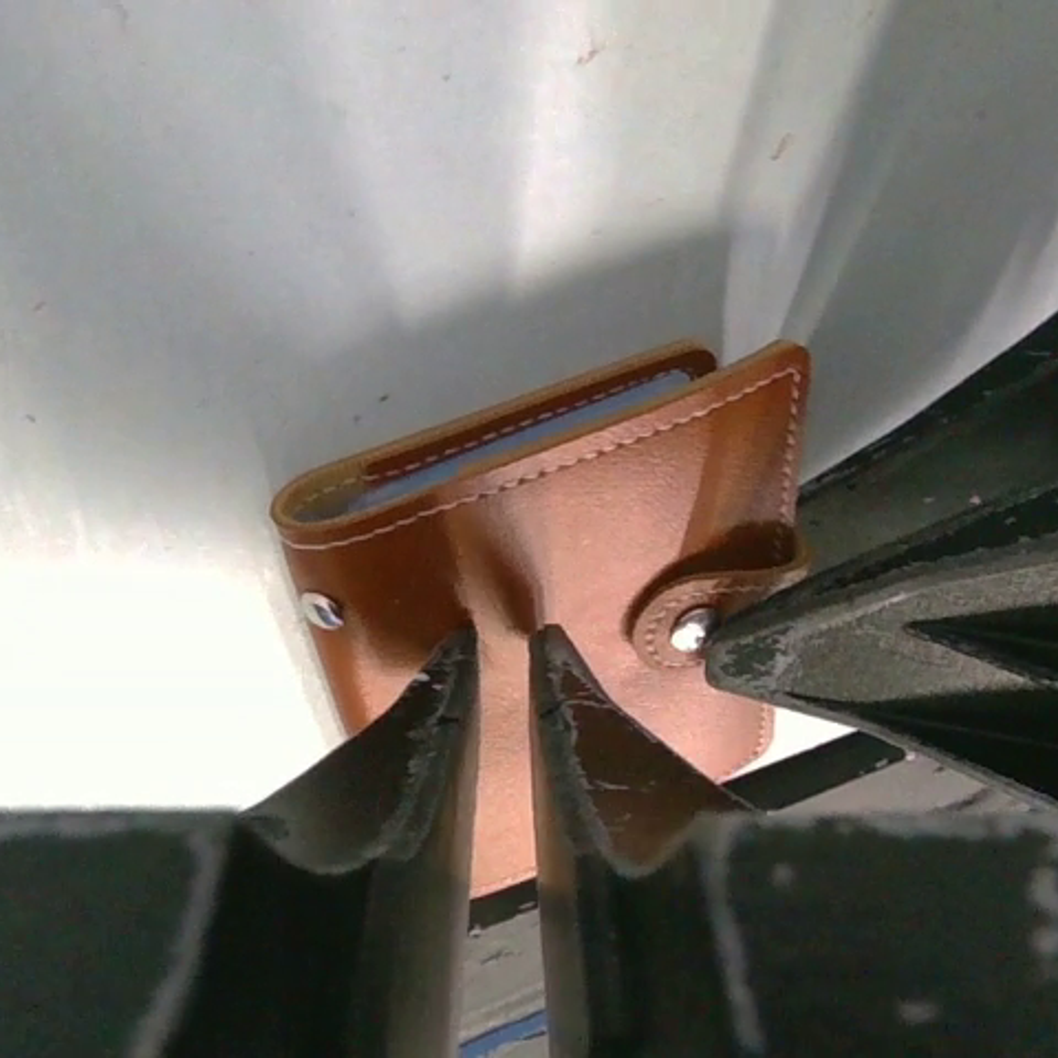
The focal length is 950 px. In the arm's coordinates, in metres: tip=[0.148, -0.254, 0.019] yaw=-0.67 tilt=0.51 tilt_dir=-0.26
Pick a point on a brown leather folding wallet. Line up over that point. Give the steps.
Brown leather folding wallet: pixel (583, 512)
Going straight down, the gripper lands at: (462, 598)
Offset right in the picture ≈ 0.016 m
Offset up in the picture ≈ 0.019 m
Picture right, in the arm's axes = (cos(yaw), sin(yaw)) = (cos(-0.67), sin(-0.67)) = (0.784, -0.621)
Picture up, in the arm's axes = (-sin(yaw), cos(yaw)) = (0.621, 0.784)
Move = offset right × picture right + offset up × picture up = 0.016 × (0.784, -0.621) + 0.019 × (0.621, 0.784) = (0.024, 0.005) m
Target = tip + move = (0.148, -0.254) + (0.024, 0.005) = (0.172, -0.249) m
Distance to move = √(0.024² + 0.005²) = 0.025 m
Lined up to begin with (within 0.02 m)? 0.025 ≥ 0.02, so no
